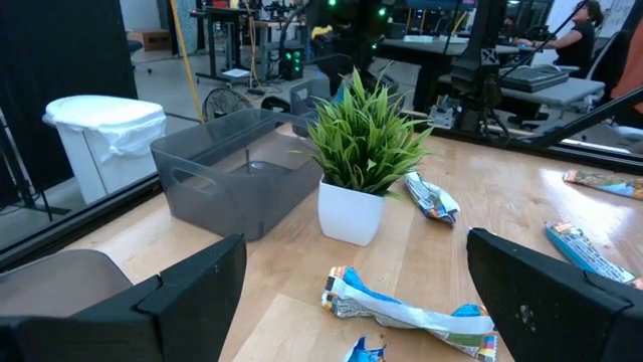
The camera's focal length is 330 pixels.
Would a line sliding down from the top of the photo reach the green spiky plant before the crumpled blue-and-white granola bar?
yes
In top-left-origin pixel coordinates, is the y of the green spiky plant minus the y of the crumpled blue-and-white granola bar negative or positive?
negative
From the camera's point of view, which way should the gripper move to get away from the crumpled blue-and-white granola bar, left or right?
left
